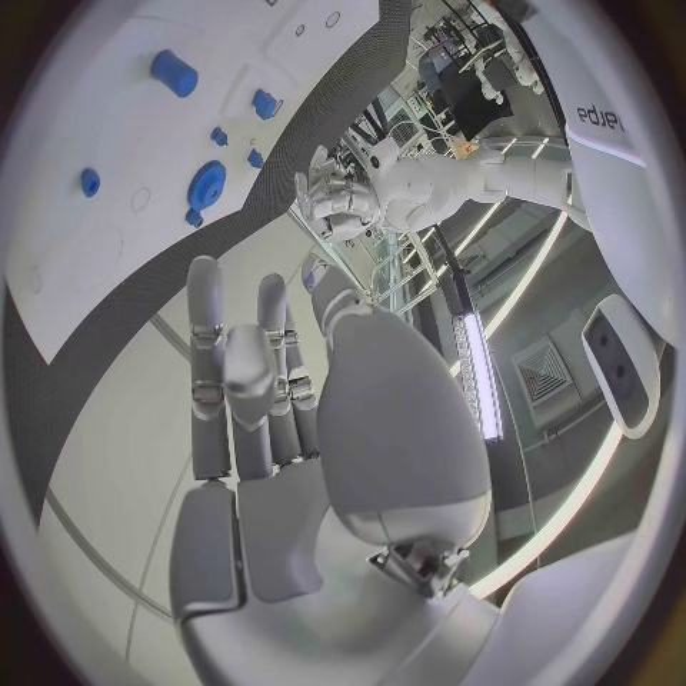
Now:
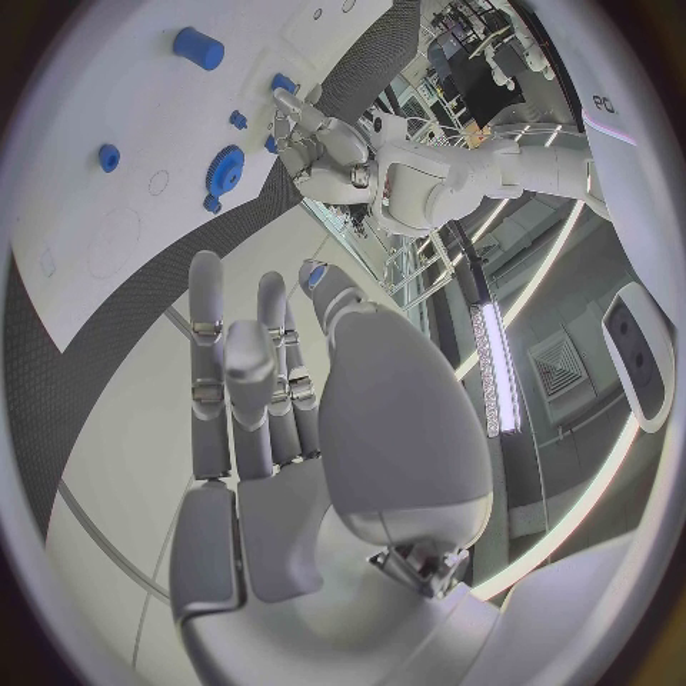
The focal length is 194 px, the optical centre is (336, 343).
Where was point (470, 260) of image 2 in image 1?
[453, 272]
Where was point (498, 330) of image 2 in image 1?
[479, 339]
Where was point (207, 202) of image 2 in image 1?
[189, 216]
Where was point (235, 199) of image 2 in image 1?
[217, 212]
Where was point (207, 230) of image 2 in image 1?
[190, 243]
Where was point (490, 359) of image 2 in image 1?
[472, 367]
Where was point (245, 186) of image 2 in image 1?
[227, 200]
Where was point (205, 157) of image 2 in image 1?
[186, 174]
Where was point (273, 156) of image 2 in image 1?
[256, 170]
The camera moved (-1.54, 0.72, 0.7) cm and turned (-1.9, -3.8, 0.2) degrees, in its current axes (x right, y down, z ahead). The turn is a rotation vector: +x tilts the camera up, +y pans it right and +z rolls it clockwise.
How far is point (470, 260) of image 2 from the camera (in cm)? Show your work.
Same point in image 1: (453, 272)
Lens distortion: too large to triangulate
Depth by eye ≈ 62.5 cm
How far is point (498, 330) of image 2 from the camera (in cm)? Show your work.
Same point in image 1: (479, 339)
Lens distortion: too large to triangulate
Depth by eye ≈ 52.0 cm
